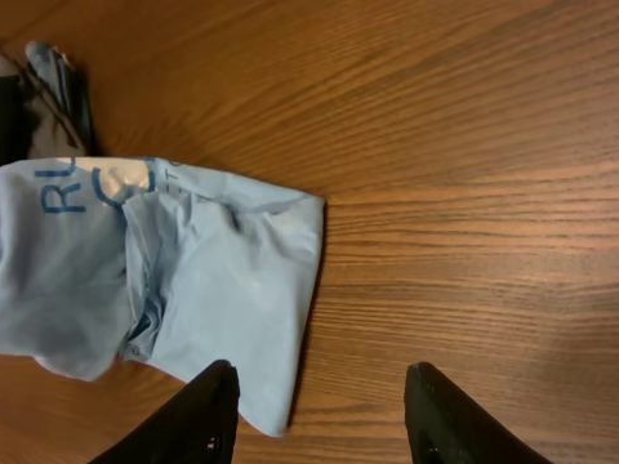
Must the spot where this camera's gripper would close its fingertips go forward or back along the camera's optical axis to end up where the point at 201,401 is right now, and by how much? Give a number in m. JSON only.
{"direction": "back", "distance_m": 0.023}

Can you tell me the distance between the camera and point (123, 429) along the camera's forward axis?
1.582 feet

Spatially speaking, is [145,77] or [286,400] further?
[145,77]

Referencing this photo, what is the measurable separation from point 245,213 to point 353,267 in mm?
123

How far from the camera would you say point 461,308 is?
11.29 inches

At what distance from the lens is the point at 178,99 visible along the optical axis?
1.585 ft

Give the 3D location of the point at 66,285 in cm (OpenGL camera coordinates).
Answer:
(-21.0, -4.6, -36.5)

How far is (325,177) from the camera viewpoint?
360 millimetres

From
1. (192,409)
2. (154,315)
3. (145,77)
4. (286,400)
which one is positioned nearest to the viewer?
(192,409)

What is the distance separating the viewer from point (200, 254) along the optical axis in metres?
0.403

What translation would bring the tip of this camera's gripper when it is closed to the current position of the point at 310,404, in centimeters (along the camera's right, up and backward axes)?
(-0.1, -10.8, -25.2)

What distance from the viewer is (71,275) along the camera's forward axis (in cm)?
36.6

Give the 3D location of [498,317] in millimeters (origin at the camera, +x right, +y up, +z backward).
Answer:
(125, -57, -273)

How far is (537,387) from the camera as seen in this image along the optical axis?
0.841 ft

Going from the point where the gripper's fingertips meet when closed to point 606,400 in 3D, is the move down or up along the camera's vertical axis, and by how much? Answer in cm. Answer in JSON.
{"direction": "down", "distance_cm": 6.3}

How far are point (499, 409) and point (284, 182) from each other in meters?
0.247

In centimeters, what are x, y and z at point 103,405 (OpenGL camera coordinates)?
(-24.7, -20.9, -50.7)

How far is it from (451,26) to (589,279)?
204 millimetres

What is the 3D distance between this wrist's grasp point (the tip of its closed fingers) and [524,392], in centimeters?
22.3

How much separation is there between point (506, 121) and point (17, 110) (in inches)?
21.48

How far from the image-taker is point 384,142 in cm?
33.2

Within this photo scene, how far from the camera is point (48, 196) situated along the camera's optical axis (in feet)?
1.167

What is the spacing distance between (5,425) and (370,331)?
63.8 centimetres

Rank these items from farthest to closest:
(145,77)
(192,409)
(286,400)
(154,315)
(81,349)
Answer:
(145,77)
(154,315)
(81,349)
(286,400)
(192,409)

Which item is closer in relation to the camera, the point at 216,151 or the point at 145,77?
the point at 216,151

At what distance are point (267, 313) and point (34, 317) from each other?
0.191 metres

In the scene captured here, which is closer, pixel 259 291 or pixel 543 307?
pixel 543 307
